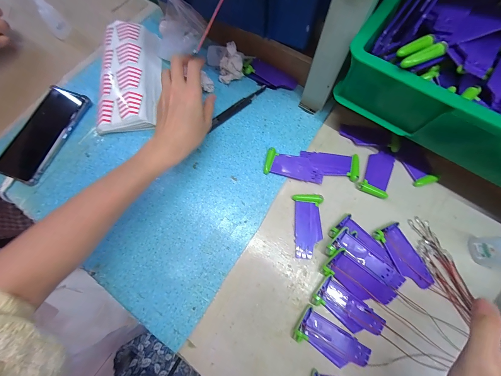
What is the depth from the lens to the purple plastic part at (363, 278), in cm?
29.1
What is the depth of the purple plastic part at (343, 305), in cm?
28.4
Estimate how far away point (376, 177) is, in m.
0.34
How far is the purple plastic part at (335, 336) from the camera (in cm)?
27.3
